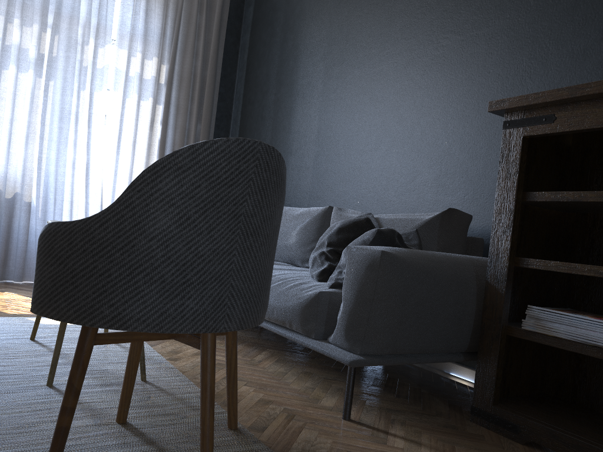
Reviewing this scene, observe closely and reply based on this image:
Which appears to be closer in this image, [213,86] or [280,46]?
[280,46]

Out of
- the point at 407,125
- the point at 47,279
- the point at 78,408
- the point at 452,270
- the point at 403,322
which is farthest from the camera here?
the point at 407,125

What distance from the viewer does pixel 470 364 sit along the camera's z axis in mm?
2439

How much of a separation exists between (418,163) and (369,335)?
1378mm

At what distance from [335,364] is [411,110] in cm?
146

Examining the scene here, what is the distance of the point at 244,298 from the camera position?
1278mm

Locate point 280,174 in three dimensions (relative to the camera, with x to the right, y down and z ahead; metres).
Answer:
(-0.05, -0.15, 1.29)

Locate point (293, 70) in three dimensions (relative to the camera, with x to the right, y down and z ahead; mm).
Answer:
(-63, -1302, 4144)

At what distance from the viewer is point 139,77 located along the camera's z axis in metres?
4.44

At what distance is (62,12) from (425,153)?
313 cm

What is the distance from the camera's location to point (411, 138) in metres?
2.92

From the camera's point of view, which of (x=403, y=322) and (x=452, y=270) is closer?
(x=403, y=322)

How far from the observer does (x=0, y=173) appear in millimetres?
3942

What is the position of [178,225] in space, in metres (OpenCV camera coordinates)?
(-0.27, -0.02, 1.14)

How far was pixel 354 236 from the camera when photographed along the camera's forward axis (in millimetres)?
2196

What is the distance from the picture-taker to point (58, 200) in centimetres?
410

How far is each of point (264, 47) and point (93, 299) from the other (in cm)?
394

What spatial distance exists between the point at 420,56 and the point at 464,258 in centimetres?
141

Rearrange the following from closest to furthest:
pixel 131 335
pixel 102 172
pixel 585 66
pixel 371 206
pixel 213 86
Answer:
pixel 131 335, pixel 585 66, pixel 371 206, pixel 102 172, pixel 213 86

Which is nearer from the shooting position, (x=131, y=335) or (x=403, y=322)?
(x=131, y=335)

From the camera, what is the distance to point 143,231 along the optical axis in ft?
3.70

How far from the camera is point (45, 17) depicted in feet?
13.1

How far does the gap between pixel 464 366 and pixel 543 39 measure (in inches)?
59.7
